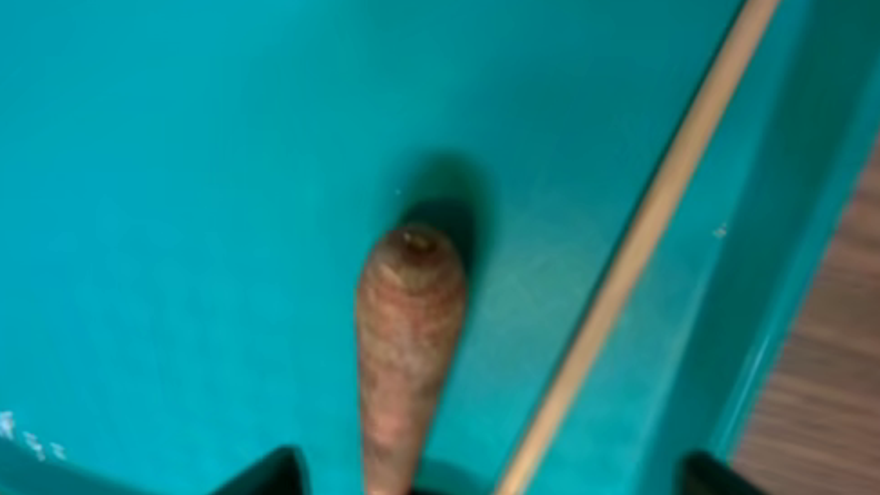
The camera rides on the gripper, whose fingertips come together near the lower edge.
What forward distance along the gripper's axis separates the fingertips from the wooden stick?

2 inches forward.

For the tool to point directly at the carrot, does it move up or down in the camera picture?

Should be up.

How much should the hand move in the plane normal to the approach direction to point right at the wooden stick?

It needs 2 inches to the right and 2 inches up.

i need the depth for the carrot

I'd estimate 5 inches.

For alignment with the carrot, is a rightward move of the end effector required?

no

